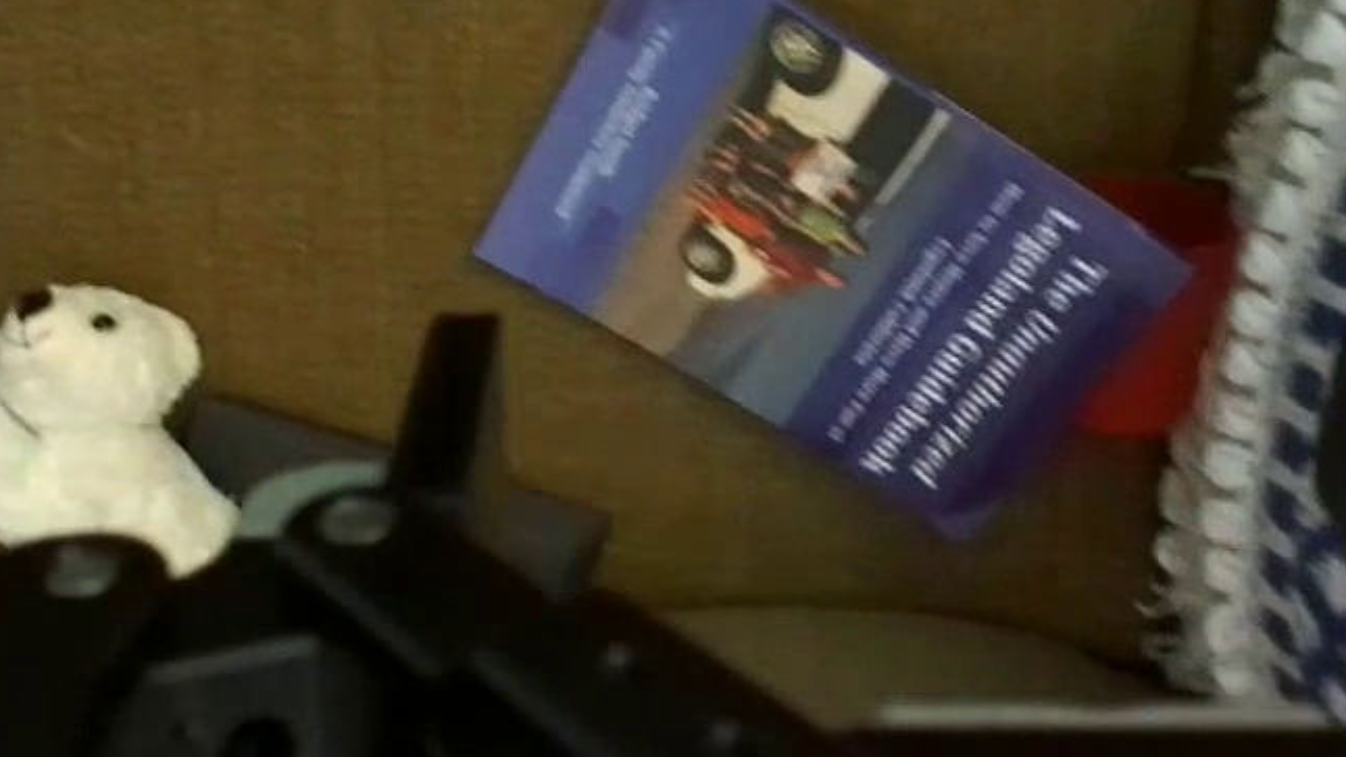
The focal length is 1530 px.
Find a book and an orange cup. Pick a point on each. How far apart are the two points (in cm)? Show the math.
Book: at (828, 230), depth: about 58.3 cm
Orange cup: at (1163, 340), depth: about 56.7 cm
Gap across the image: about 12.9 cm
Depth gap = 58.3 - 56.7 = 1.6 cm
Distance = sqrt(gap across the image^2 + depth gap^2) = sqrt(12.9^2 + 1.6^2) = 13.0 cm
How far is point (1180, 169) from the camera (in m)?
0.605
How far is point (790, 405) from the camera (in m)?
0.616
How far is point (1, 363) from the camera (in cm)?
59.6
